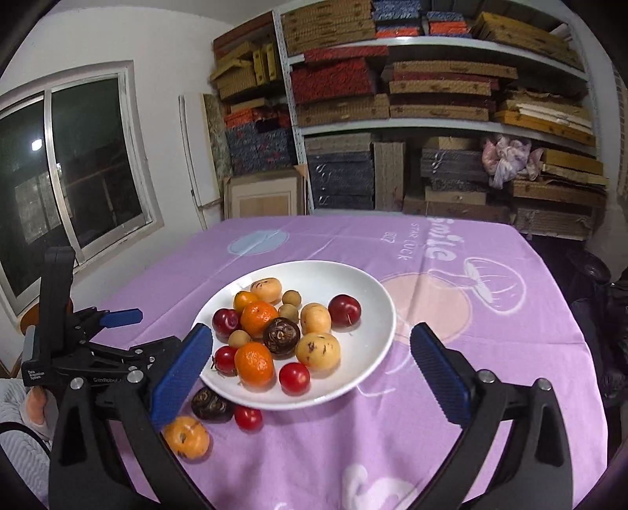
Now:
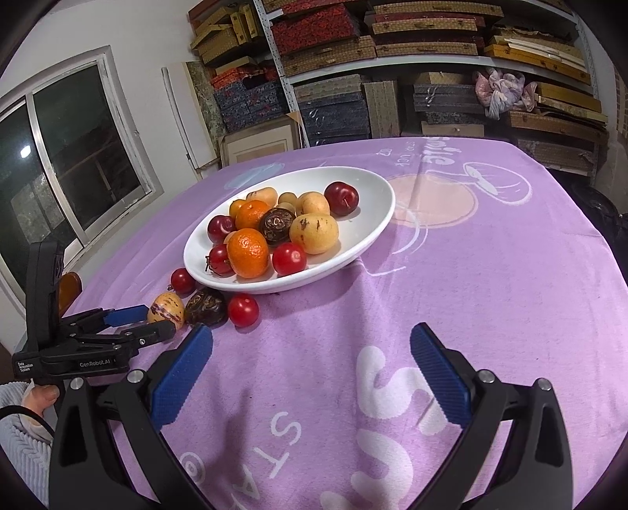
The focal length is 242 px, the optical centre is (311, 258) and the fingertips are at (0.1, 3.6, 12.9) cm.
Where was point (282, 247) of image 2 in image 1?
[288, 366]
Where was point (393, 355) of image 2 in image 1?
[374, 469]
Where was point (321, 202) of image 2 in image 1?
[323, 317]
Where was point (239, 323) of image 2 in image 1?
[245, 428]
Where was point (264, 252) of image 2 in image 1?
[269, 366]
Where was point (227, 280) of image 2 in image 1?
[233, 382]
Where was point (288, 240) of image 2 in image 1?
[293, 356]
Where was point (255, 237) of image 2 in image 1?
[261, 353]
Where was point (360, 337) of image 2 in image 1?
[349, 455]
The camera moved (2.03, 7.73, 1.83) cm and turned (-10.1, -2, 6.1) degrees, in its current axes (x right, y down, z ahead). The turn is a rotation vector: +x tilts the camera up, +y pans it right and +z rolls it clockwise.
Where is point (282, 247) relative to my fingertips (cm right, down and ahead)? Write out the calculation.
Same point in image 1: (288, 366)
Lens distortion: too large to triangulate
Depth ≈ 21.0 cm
Right of the camera = (x - centre x) × depth / focal length = (282 - 311) × 21.0 / 242 = -2.5 cm
Down from the camera = (y - centre y) × depth / focal length = (247 - 258) × 21.0 / 242 = -1.0 cm
Offset = (right, down, depth) - fingertips = (-2.5, -1.0, 21.0) - (0.1, 3.6, 12.9) = (-2.6, -4.6, 8.1) cm
Would closing now pinch that exact spot? no
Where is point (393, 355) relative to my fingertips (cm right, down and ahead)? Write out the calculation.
Same point in image 1: (374, 469)
Lens distortion: too large to triangulate
Depth ≈ 14.0 cm
Right of the camera ≈ 5.3 cm
Down from the camera ≈ 6.2 cm
Offset = (right, down, depth) - fingertips = (5.3, 6.2, 14.0) - (0.1, 3.6, 12.9) = (5.2, 2.6, 1.1) cm
Would closing now pinch that exact spot? no
